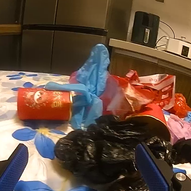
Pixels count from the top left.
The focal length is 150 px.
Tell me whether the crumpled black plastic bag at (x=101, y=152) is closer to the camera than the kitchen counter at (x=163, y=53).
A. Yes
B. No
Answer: A
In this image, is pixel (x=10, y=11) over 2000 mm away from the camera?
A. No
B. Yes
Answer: A
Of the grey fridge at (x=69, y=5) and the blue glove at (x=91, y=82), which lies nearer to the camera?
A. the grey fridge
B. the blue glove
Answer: B
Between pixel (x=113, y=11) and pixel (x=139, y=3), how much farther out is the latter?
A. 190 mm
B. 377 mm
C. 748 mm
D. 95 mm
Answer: B
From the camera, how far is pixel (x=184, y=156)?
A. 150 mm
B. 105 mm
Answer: A
